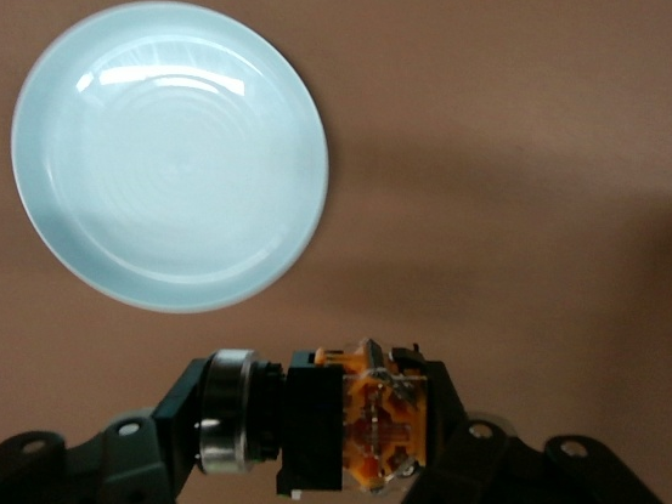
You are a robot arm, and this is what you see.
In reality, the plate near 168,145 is 184 mm wide.
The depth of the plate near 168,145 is 293 mm.
